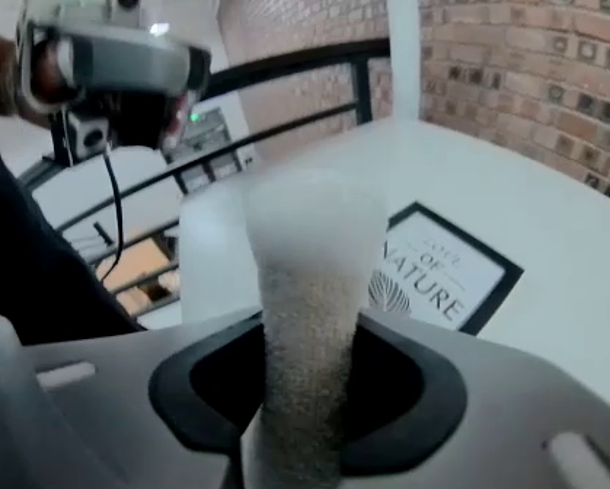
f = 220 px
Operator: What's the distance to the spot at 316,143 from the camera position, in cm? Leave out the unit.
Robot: 47.2
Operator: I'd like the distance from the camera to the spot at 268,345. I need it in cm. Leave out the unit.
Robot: 9.0
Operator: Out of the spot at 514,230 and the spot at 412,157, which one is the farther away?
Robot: spot at 412,157
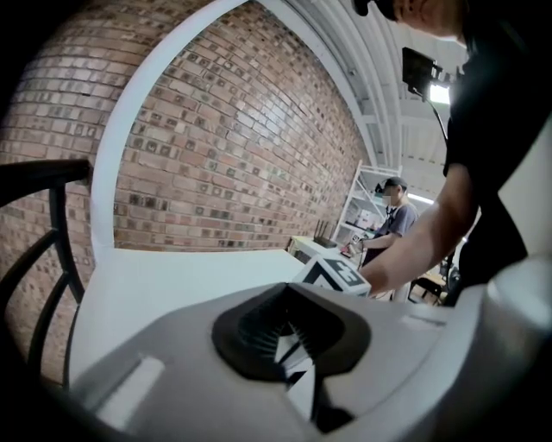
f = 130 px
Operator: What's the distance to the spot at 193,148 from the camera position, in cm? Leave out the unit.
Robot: 50.2
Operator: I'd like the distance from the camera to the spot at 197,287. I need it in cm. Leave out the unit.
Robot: 28.3
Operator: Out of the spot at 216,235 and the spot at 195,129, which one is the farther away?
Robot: spot at 216,235
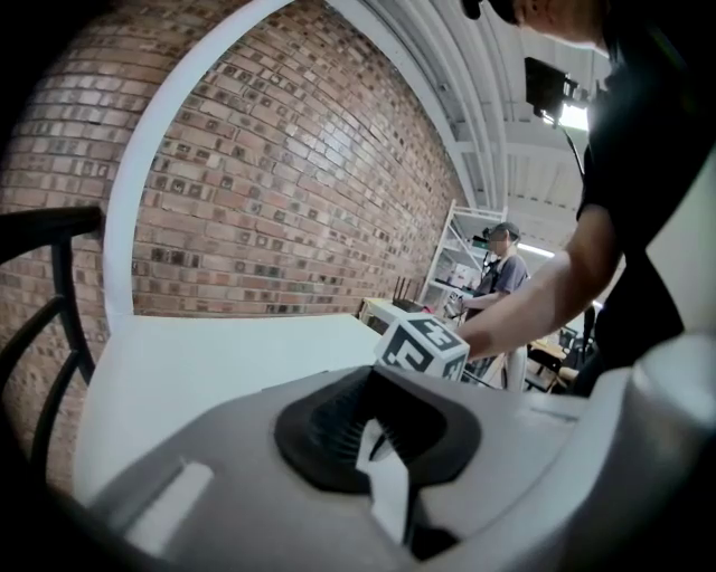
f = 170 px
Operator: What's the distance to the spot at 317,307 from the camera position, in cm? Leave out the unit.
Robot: 93.6
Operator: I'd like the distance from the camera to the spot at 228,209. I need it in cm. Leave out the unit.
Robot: 49.9
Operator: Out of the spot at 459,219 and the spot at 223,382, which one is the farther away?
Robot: spot at 459,219
